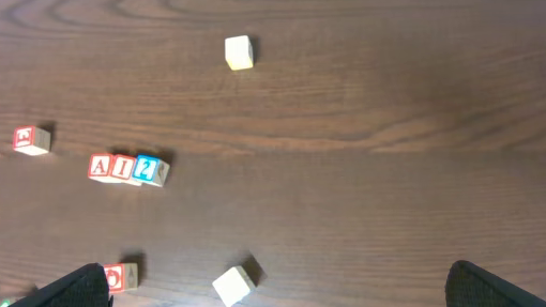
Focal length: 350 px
camera depth of the spot at pixel (11, 264) - 44.9 cm
distance from camera to the spot at pixel (123, 212) - 44.2 cm
camera range to the spot at pixel (228, 296) - 36.1 cm
distance camera to the spot at pixel (79, 220) - 45.0 cm
distance the spot at pixel (123, 212) to the spot at pixel (11, 264) - 17.0 cm
